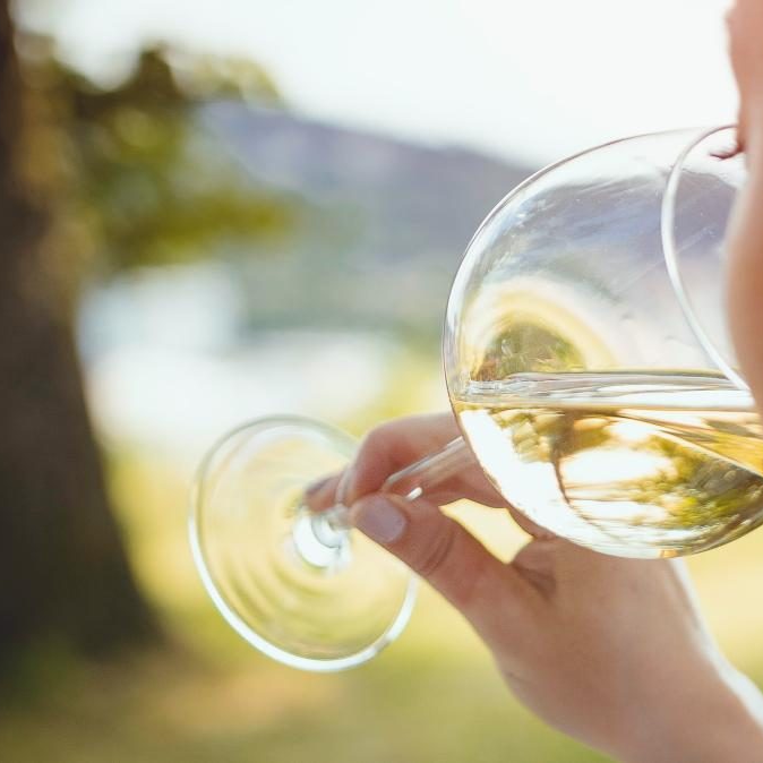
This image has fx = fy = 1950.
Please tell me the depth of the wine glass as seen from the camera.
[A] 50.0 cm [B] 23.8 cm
[A] 50.0 cm
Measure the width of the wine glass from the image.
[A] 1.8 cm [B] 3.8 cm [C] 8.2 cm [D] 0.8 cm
[C] 8.2 cm
